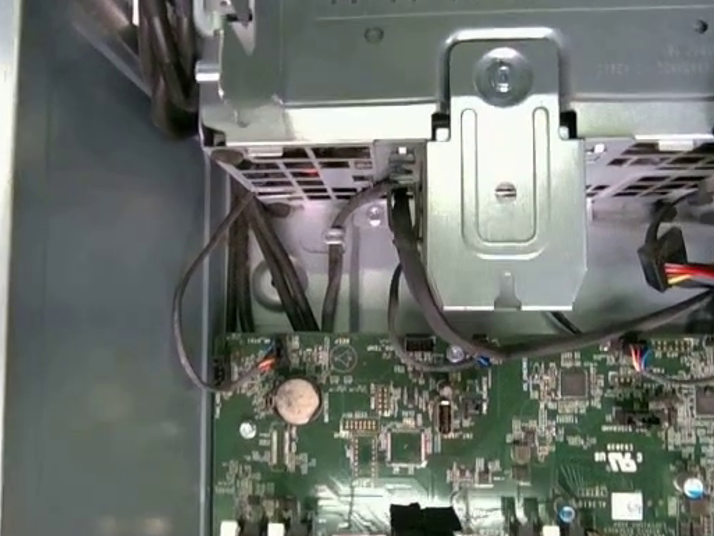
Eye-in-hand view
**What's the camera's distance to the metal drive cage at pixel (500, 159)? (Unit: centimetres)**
roughly 17.0 centimeters

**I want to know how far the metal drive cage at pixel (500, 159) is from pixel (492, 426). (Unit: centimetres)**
roughly 12.7 centimeters

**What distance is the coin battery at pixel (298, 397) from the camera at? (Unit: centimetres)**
roughly 24.3 centimeters

